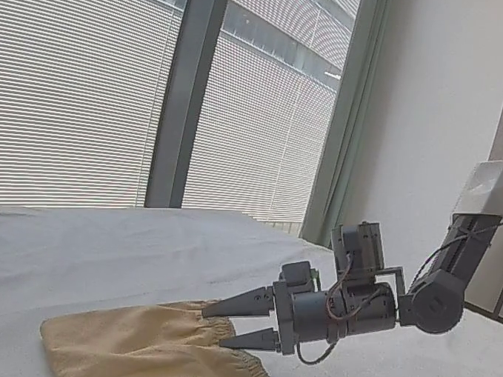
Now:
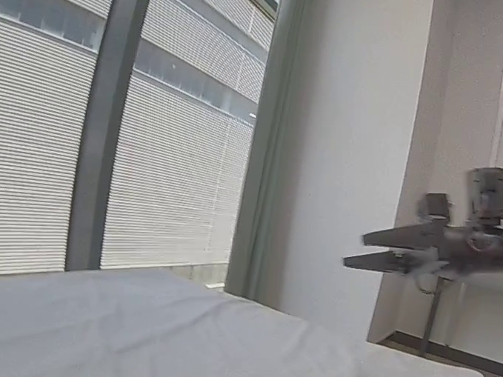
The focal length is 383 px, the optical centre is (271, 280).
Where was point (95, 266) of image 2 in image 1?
[177, 205]
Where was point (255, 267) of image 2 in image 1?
[329, 227]
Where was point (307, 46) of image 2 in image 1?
[399, 1]
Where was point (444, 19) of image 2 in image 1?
out of view
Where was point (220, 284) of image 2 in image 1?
[298, 238]
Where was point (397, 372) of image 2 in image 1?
[484, 335]
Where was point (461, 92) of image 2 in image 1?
out of view
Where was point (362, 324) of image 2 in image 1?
hidden
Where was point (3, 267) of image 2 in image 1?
[85, 201]
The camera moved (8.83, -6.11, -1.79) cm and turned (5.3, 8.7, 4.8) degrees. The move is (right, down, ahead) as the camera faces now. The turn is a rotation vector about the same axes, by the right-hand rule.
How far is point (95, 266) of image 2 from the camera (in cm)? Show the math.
Same point in image 1: (177, 205)
Lens distortion: too large to triangulate
Estimated depth: about 149.6 cm
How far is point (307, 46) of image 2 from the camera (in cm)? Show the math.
Same point in image 1: (399, 1)
Lens distortion: too large to triangulate
Estimated depth: about 207.6 cm
